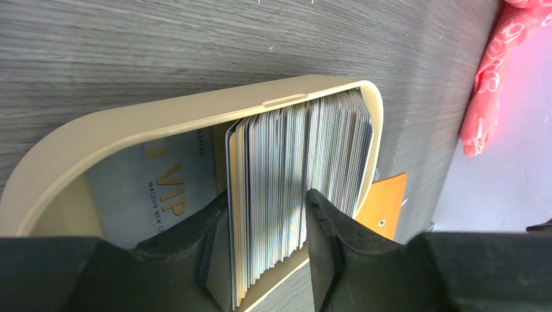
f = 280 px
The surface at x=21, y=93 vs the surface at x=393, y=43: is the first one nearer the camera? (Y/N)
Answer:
Y
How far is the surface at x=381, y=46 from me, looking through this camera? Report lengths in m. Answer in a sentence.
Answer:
Looking through the camera, the surface at x=381, y=46 is about 0.242 m away.
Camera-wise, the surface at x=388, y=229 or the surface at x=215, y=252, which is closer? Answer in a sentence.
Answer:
Of the surface at x=388, y=229 and the surface at x=215, y=252, the lower depth value goes to the surface at x=215, y=252.
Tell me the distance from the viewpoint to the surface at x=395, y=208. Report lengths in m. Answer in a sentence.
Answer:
The z-distance from the camera to the surface at x=395, y=208 is 0.286 m.
